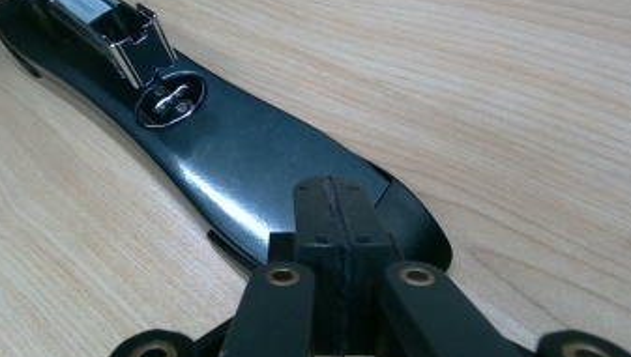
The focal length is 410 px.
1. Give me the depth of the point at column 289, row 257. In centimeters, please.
8.2 cm
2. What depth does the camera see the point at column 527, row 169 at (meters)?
0.138 m
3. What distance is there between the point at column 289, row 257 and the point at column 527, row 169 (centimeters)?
9.5 cm
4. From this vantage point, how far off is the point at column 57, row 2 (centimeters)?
13.8 cm
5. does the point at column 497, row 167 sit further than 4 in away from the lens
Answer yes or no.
yes
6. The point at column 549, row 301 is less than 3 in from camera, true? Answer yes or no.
no
